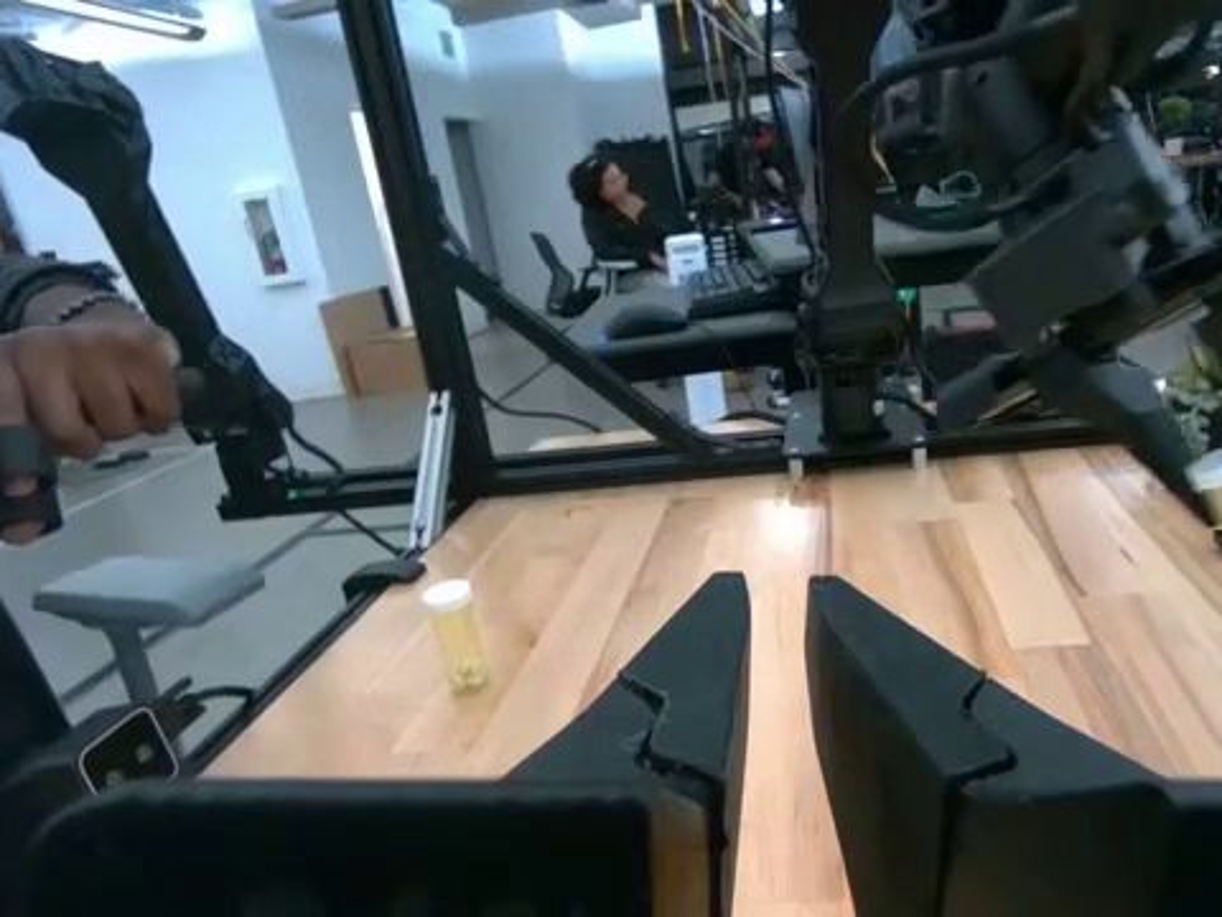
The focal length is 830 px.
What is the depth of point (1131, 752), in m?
0.351
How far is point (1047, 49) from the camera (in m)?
0.291
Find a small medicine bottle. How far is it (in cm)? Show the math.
Position in the image: (449, 599)
Opposite edges: (444, 581), (465, 692)
Size in pixels = sqrt((465 - 444)**2 + (692 - 581)**2) = 113 px
Physical size ~ 6.5 cm
Distance from the camera = focal length * physical size / size in pixels = 830 * 6.5 / 113 = 47.7 cm
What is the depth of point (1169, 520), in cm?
55.1
